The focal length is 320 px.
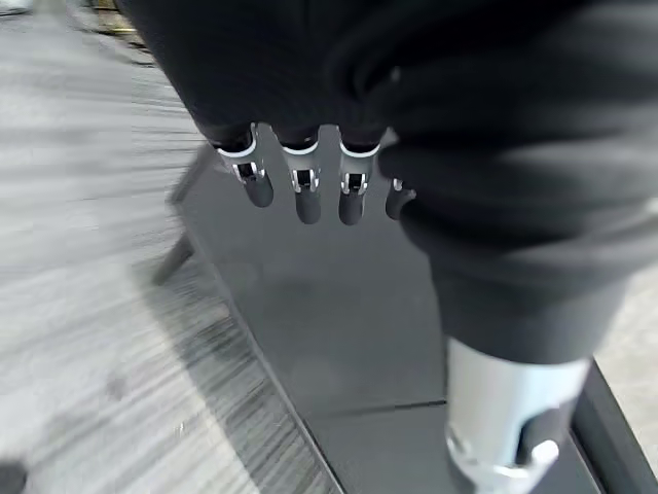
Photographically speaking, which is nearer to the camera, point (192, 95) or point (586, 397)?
point (192, 95)

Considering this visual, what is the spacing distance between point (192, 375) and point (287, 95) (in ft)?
2.11

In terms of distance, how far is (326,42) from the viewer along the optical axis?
5.2 cm

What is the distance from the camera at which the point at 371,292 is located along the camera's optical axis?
0.34 meters

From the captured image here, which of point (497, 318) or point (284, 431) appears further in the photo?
point (284, 431)

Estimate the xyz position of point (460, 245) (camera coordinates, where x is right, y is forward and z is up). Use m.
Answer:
(0.025, 0.064, 0.005)

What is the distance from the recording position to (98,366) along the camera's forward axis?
1.676 ft

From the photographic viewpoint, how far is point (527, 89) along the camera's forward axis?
0.143ft

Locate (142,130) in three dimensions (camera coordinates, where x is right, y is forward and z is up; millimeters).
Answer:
(-441, 733, 317)

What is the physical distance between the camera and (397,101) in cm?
5.6

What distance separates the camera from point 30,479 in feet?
1.35

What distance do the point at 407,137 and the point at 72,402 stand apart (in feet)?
2.02

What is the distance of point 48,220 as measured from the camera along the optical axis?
1.774 feet

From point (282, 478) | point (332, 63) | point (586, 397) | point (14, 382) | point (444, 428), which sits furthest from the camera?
point (282, 478)

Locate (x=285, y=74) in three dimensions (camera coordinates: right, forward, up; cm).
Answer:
(-1.0, 6.1, 3.7)

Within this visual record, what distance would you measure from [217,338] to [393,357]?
444mm

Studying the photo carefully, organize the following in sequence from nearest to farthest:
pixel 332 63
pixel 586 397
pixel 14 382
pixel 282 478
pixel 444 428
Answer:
pixel 332 63, pixel 586 397, pixel 444 428, pixel 14 382, pixel 282 478

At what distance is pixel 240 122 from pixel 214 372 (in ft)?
2.11

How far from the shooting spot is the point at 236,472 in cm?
59.6

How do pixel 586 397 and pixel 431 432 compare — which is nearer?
pixel 586 397

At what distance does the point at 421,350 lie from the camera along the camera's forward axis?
1.079 ft

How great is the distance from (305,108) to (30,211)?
0.68 meters

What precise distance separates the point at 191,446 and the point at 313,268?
1.403ft
